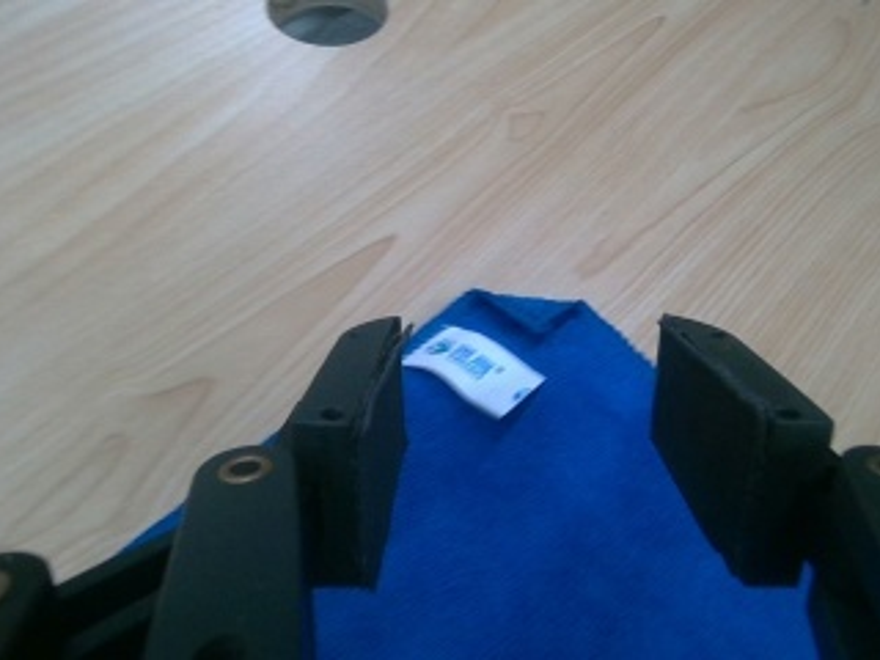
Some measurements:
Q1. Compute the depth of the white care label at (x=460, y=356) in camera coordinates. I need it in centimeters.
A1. I'd estimate 16.1 centimeters.

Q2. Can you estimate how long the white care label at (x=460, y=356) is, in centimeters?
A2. close to 3.0 centimeters

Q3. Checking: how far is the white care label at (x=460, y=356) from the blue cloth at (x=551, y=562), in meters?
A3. Around 0.058 meters, point to point.

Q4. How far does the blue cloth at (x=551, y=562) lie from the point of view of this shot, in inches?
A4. Maybe 6.0 inches.

